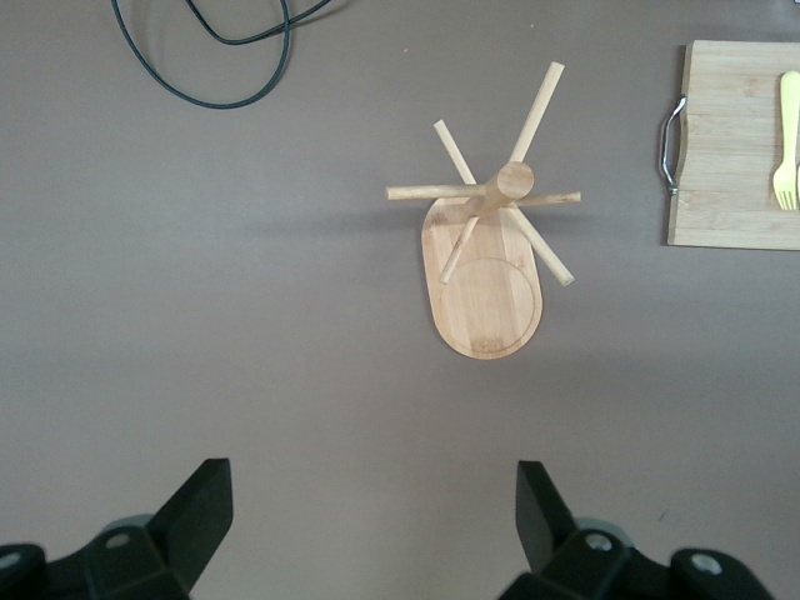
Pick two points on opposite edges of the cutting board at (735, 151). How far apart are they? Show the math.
Actual span ≈ 23.7 cm
Endpoints: (733, 246), (739, 43)
Span in pixels = √((739 - 733)² + (246 - 43)²) = 203 px
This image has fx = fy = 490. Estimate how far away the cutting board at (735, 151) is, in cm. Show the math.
Distance = focal length · actual span / span in pixels = 490 · 23.7 / 203 = 57.2 cm
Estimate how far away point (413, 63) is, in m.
0.589
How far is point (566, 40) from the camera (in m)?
0.582
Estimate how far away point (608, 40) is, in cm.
58.1
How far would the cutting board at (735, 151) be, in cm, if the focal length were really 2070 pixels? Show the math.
Distance = focal length · actual span / span in pixels = 2070 · 23.7 / 203 = 241.7 cm
